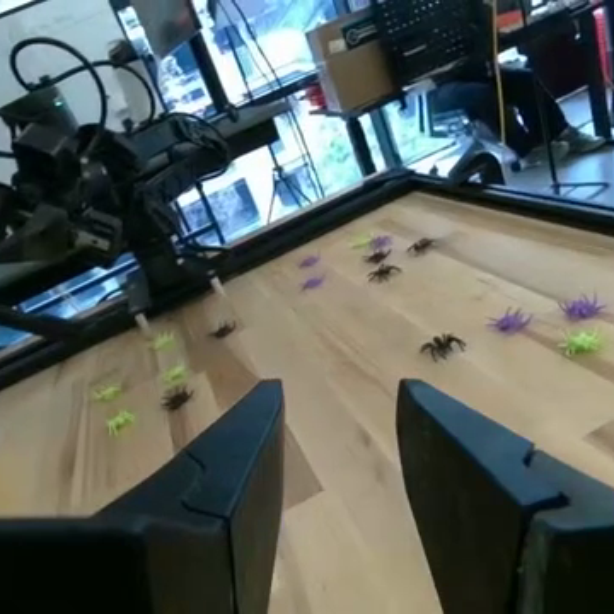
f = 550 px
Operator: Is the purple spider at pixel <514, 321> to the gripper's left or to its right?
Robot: right
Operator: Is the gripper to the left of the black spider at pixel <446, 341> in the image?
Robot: Yes.
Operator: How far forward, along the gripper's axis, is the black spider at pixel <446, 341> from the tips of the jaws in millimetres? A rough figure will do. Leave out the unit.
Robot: 296
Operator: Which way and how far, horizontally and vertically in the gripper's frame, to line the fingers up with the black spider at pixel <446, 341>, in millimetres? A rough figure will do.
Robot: 106 right / 120 down
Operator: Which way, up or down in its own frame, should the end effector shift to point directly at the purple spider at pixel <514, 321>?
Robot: down
